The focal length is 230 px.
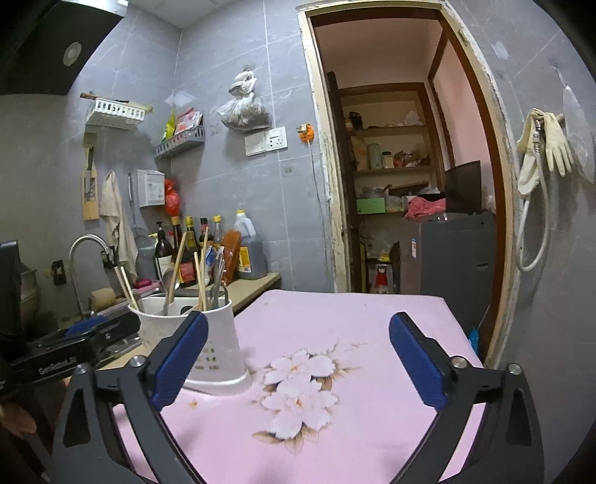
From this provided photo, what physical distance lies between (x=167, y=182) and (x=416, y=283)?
134.5 centimetres

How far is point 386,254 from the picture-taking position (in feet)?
6.34

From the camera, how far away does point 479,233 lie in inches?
35.94

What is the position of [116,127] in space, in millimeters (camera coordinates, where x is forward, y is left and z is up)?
(633, 744, 505)

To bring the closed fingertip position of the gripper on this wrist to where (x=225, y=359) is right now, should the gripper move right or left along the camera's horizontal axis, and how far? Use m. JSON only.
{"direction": "left", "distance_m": 0.091}

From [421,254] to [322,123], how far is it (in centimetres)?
76.9

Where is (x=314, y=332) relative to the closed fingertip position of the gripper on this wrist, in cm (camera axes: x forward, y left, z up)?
(27.9, -3.4, -12.0)

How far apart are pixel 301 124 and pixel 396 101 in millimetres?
1627

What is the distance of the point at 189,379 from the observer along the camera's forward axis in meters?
0.26

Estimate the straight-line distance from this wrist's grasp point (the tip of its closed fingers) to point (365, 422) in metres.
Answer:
0.18

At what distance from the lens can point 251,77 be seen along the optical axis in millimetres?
719

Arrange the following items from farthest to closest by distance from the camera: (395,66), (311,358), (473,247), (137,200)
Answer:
(395,66) → (473,247) → (137,200) → (311,358)

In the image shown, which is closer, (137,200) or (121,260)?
(121,260)

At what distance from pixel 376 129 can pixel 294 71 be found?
1.32 metres

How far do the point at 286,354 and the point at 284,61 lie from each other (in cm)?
101.0

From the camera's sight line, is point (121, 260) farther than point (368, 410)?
Yes

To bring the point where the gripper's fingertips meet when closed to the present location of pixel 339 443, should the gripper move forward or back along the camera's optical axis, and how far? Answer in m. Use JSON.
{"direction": "forward", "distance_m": 0.039}

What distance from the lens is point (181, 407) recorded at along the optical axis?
22.5 centimetres

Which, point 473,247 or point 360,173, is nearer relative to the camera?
point 473,247

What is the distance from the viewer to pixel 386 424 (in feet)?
0.59

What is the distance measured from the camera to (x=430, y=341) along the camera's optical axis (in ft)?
0.26

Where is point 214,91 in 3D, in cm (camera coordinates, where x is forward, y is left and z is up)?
(83.1, 37.6, 72.7)

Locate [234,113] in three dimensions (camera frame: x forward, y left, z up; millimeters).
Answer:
(720, 227, 501)

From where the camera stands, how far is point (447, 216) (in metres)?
1.22

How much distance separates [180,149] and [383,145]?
171.3cm

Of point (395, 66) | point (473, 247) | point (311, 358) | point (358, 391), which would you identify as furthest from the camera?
point (395, 66)

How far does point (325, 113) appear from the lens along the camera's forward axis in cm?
72.5
